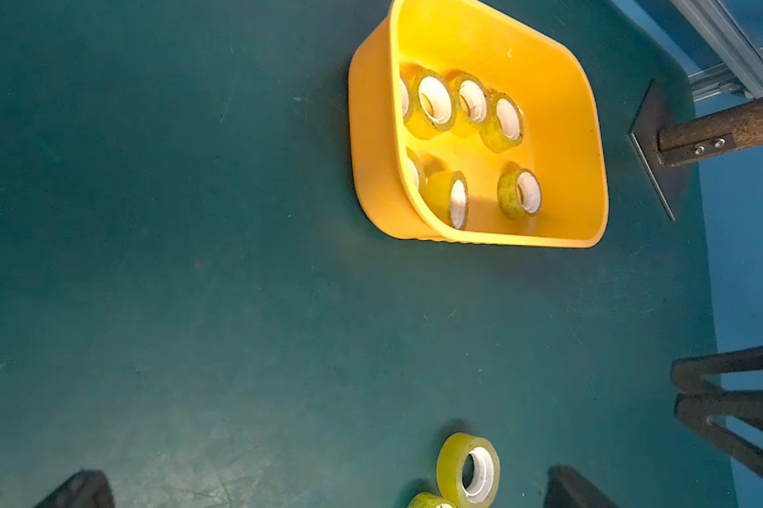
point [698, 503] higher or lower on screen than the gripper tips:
Lower.
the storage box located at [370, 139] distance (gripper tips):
0.206 meters.
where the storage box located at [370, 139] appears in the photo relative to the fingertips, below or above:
Above.
